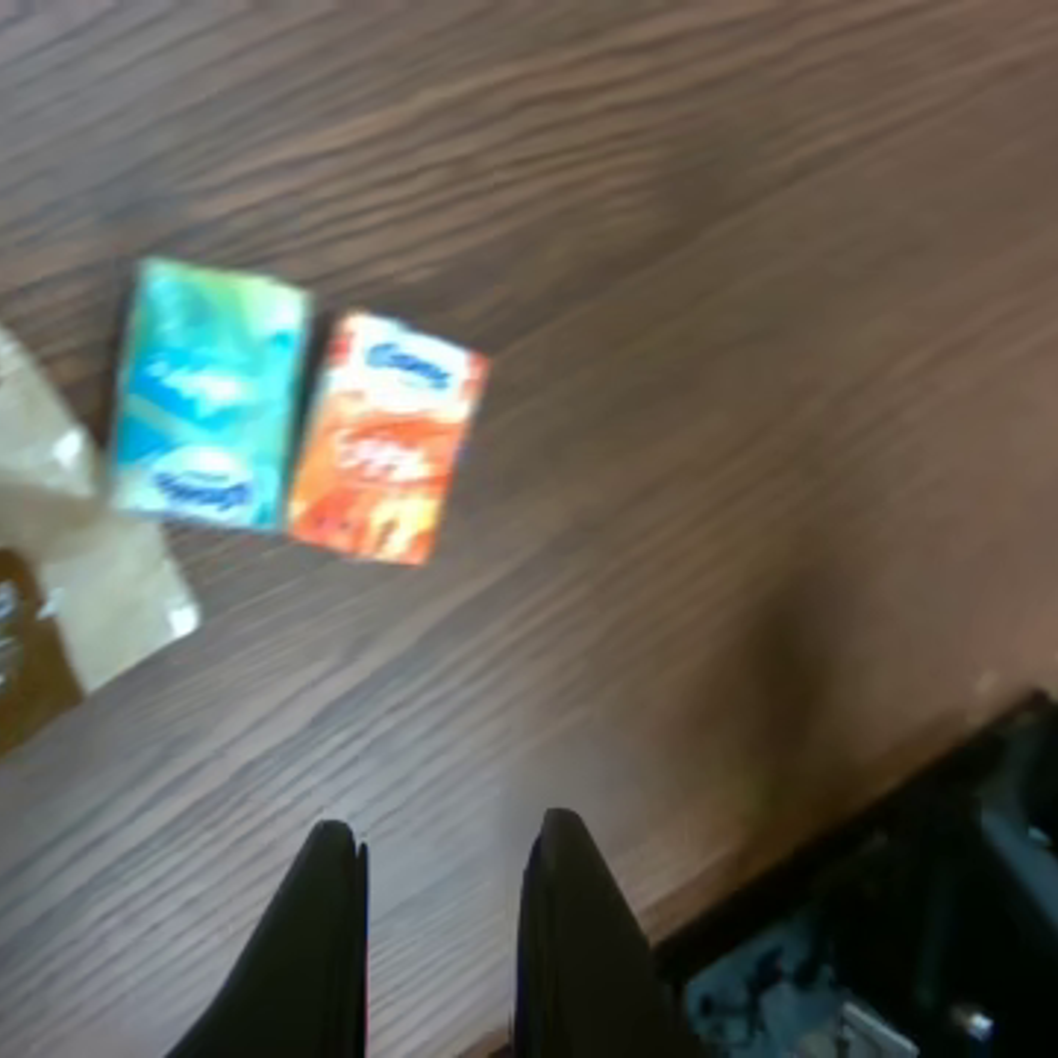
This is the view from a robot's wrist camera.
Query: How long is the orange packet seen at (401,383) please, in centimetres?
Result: 7.3 centimetres
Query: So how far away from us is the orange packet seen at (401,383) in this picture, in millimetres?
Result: 297 millimetres
